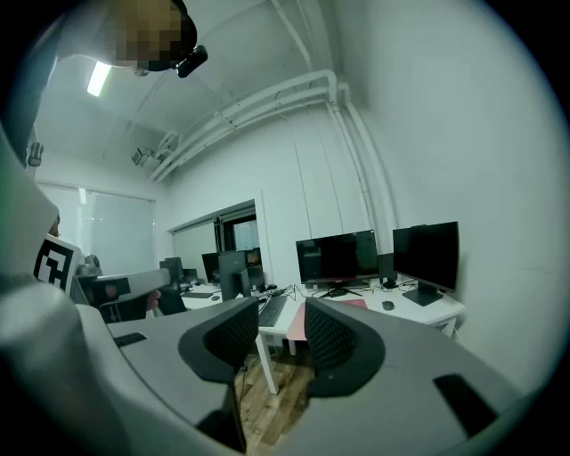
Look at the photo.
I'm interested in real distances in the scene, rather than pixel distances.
the spot at (215, 257) / the spot at (181, 122) distance	7.3 feet.
the spot at (231, 183) / the spot at (314, 148) distance	3.8 feet.
the spot at (349, 207) / the spot at (245, 109) distance	6.1 feet.
depth to the spot at (231, 183)	5.6 feet.
